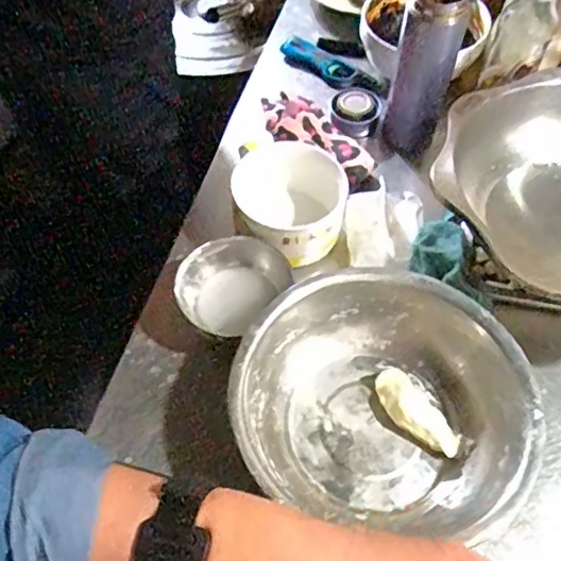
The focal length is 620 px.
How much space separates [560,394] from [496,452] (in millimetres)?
124

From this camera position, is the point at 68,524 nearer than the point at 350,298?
Yes

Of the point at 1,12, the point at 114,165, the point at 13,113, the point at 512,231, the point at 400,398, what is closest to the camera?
the point at 400,398

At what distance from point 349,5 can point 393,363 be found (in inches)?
24.77

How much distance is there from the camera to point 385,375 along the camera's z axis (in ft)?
2.103

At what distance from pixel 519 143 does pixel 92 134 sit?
38.67 inches

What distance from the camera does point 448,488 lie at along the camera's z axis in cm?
58.6

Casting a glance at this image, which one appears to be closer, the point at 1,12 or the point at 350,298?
the point at 350,298

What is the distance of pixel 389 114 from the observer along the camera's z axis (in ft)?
2.706

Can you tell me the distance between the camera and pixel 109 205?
1547mm

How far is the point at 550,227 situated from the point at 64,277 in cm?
122.9

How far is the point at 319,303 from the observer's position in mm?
645

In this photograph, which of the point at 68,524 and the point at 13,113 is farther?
the point at 13,113

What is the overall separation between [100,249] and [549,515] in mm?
1278

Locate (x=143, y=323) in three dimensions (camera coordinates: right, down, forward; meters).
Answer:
(-0.153, 0.048, 0.687)

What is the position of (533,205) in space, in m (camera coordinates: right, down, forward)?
(0.304, -0.090, 0.752)

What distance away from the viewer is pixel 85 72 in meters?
1.306

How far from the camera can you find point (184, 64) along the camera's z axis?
1.407 m

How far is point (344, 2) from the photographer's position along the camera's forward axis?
1.007m

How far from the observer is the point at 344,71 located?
36.64 inches

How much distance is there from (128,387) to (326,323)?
0.223 m

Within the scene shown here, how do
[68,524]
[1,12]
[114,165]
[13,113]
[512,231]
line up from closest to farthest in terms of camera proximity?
[68,524]
[512,231]
[1,12]
[13,113]
[114,165]

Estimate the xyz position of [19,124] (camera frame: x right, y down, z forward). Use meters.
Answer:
(-0.559, -0.333, 1.308)
